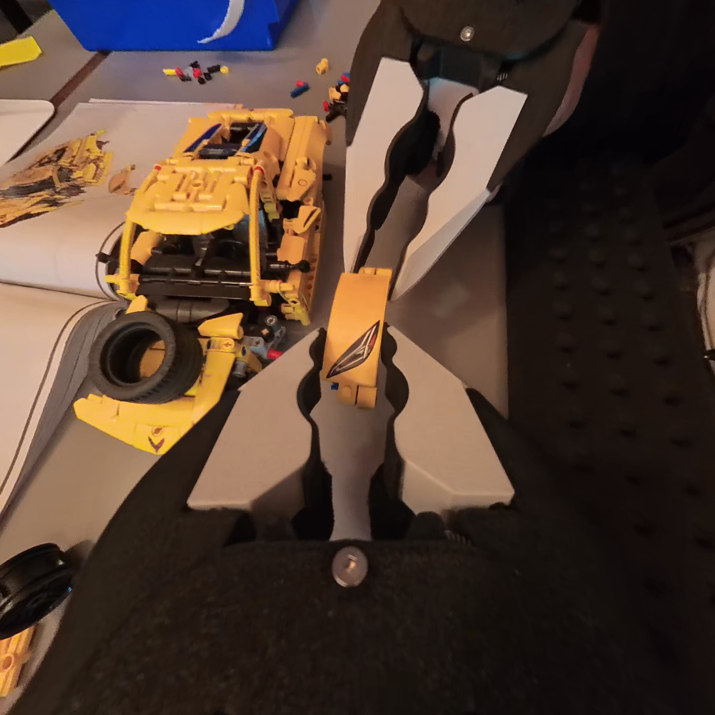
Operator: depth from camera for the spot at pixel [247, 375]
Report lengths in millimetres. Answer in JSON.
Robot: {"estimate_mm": 191}
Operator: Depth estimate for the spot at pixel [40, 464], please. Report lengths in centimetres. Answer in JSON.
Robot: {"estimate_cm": 18.2}
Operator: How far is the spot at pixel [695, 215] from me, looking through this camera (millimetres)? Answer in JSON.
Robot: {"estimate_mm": 211}
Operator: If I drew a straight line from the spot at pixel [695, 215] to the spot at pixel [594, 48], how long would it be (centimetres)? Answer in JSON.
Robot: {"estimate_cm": 13.4}
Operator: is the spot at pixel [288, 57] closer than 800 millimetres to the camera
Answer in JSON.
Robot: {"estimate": true}
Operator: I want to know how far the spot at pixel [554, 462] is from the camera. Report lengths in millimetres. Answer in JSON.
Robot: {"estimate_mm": 148}
